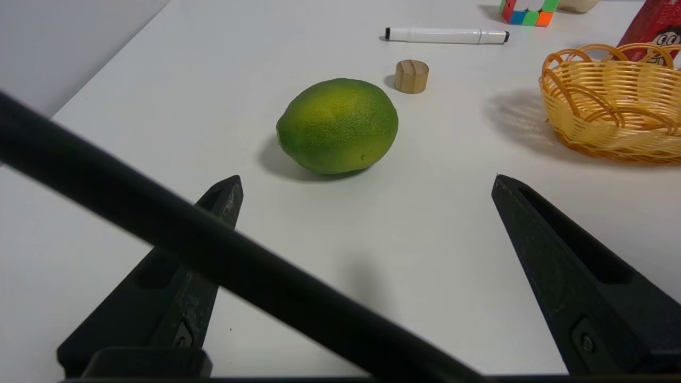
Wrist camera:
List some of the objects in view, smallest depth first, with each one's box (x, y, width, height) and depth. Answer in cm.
green lime: [276, 78, 122, 96]; 21.3 cm
yellow wicker basket: [539, 44, 142, 120]; 29.5 cm
beige round object: [394, 60, 35, 34]; 32.3 cm
white marker pen: [385, 27, 125, 17]; 41.3 cm

